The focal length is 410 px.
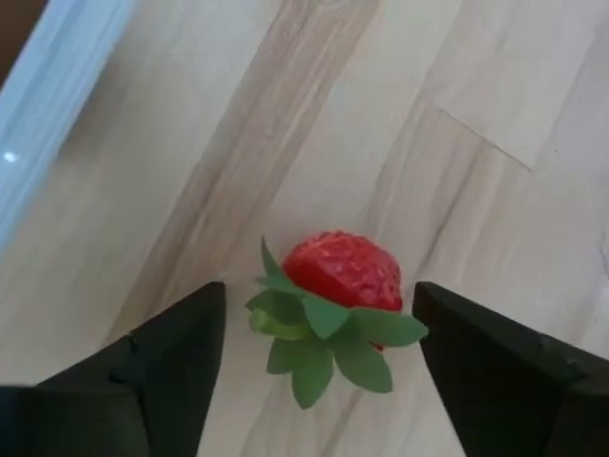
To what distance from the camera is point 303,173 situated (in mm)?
114

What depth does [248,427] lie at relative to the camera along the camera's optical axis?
4.39 inches

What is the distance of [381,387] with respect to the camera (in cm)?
9.3

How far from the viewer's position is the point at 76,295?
0.322ft

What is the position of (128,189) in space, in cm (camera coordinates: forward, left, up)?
(10.0, 4.4, 1.0)

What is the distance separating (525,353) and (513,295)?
0.241 feet

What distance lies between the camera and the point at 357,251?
99mm

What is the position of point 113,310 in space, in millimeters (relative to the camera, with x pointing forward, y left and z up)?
(101, 48, -21)

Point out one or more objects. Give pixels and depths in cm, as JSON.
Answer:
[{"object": "wooden table", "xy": [510, 151], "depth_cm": 13.2}, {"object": "strawberry", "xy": [329, 291], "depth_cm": 9.5}]

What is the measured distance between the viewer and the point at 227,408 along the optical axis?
0.110 metres

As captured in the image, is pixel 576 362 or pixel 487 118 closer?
pixel 576 362

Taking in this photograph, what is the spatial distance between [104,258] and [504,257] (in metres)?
0.118

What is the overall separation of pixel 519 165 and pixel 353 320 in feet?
0.267

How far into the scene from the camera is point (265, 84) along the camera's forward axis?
110 mm

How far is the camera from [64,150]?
0.314ft

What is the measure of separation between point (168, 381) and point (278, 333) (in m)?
0.030

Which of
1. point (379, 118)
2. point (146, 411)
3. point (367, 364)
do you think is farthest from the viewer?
point (379, 118)

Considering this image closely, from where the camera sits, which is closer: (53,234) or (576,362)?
(576,362)
